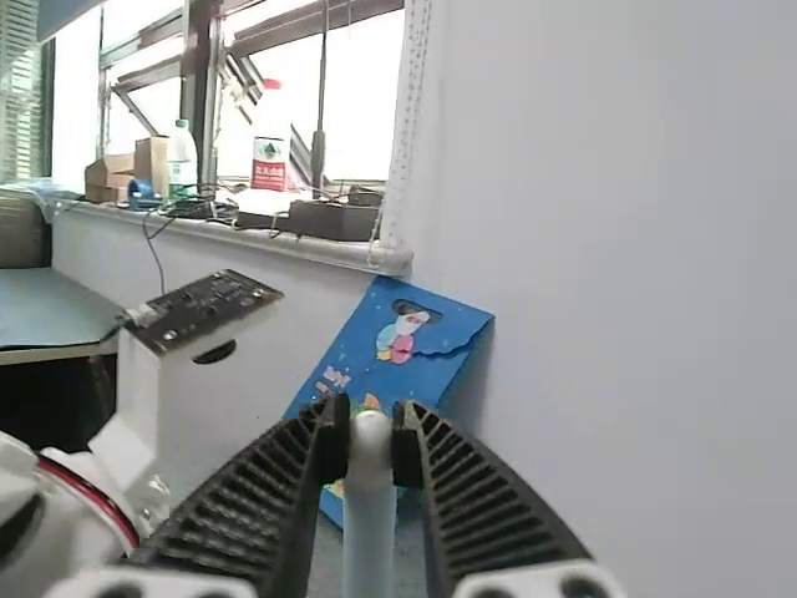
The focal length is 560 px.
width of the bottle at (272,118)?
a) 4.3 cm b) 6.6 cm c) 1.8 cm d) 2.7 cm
b

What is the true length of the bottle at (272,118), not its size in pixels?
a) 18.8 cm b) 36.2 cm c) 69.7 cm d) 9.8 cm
a

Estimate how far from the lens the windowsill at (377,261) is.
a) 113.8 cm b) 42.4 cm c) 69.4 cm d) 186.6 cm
c

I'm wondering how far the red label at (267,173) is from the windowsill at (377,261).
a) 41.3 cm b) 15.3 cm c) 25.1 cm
a

